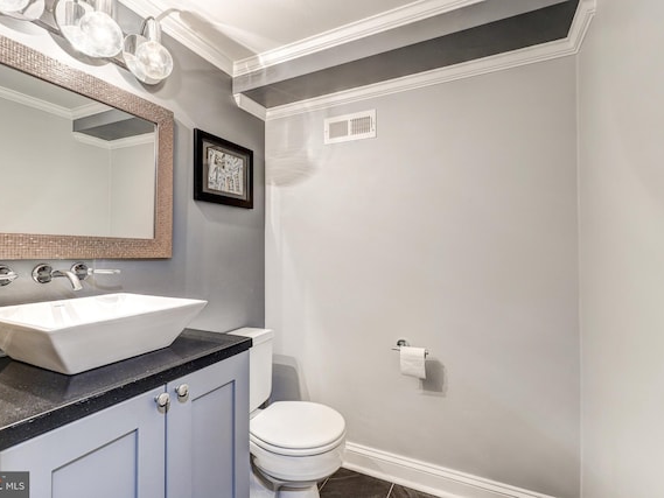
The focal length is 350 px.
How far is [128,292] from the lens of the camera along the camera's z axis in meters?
1.45

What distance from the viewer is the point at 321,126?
2.14 metres

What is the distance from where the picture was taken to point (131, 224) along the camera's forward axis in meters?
1.47

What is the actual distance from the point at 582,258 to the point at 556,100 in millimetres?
730

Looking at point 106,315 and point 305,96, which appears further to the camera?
point 305,96

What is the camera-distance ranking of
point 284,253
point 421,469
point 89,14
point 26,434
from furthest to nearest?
point 284,253 > point 421,469 > point 89,14 > point 26,434

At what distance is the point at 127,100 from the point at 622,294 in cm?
195

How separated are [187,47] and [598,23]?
1783 millimetres

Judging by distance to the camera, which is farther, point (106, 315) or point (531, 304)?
point (531, 304)

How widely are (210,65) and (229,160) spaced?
514 mm

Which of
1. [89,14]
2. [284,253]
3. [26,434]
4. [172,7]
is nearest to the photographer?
[26,434]

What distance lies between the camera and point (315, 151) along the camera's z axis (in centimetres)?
216

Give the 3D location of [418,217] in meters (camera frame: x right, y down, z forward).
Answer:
(0.47, -0.17, 1.89)

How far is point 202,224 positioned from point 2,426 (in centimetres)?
129

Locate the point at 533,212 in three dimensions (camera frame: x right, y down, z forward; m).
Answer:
(0.95, -0.17, 1.66)

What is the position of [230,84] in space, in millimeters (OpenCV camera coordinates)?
(-605, -976, 2032)

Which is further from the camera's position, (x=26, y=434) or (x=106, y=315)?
(x=106, y=315)

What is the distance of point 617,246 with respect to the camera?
44.4 inches

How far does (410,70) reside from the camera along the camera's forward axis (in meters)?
1.84

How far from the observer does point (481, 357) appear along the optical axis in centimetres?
176

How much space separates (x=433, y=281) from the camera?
6.08 feet

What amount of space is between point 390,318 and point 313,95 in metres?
1.42

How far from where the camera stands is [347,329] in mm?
2062
